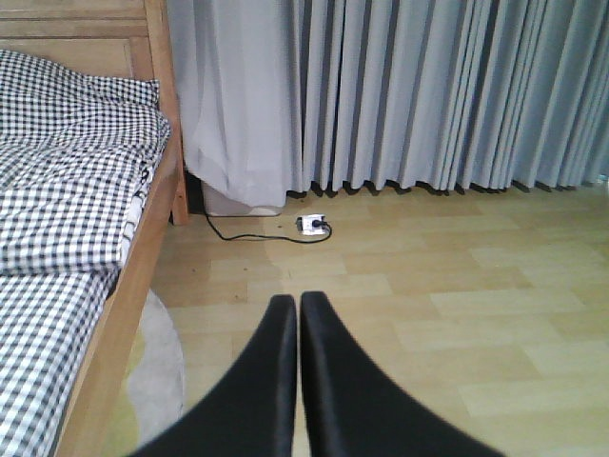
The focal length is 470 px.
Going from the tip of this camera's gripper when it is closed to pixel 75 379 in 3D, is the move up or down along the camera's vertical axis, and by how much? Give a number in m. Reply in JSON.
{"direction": "down", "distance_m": 0.241}

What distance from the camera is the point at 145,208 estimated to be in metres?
1.193

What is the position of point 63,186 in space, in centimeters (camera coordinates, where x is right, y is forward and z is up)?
(-47.1, 96.8, 4.6)

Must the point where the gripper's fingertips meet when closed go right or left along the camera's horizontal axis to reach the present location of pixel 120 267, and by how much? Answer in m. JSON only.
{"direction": "left", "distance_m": 0.329}

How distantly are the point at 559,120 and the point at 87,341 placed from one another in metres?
2.109

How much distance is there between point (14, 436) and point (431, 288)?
4.300 feet

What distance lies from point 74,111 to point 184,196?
1.795 ft

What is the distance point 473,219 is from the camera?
6.660ft

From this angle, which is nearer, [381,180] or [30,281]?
[30,281]

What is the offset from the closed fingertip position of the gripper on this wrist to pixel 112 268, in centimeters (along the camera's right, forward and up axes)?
(-33.9, 76.4, -8.3)

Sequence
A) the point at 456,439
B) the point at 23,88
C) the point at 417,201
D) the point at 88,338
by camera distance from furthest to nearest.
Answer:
1. the point at 417,201
2. the point at 23,88
3. the point at 88,338
4. the point at 456,439

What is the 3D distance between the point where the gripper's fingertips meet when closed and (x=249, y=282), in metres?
1.526

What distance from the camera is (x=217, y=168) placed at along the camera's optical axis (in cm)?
183.4

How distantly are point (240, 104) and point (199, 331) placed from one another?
2.810 ft

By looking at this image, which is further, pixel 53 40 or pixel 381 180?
pixel 381 180

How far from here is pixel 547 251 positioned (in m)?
1.821

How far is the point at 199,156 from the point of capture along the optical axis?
1814 millimetres

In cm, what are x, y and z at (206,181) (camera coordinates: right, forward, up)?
(-33.8, 182.3, 10.5)

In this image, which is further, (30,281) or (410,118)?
(410,118)

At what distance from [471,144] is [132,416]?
1.707 meters

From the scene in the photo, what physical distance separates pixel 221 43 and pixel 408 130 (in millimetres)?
903

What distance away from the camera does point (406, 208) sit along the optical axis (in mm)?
2107

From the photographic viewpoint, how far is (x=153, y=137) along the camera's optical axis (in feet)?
4.595

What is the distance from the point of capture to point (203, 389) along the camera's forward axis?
1229mm

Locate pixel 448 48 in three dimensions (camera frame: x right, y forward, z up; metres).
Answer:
(0.632, 1.947, 0.659)

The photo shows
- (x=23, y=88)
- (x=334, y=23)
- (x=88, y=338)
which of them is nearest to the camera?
(x=88, y=338)

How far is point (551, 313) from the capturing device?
4.982ft
